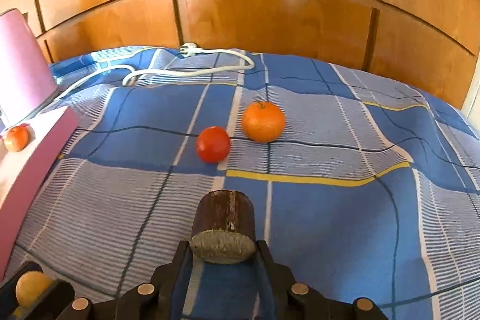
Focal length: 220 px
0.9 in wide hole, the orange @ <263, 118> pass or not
no
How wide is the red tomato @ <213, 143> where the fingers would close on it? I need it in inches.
1.1 in
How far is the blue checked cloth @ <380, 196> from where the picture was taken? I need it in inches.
5.5 in
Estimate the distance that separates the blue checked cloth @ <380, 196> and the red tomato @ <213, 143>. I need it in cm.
13.8 cm
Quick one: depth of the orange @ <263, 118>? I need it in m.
0.180 m
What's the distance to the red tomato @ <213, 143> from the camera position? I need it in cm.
17.1 cm
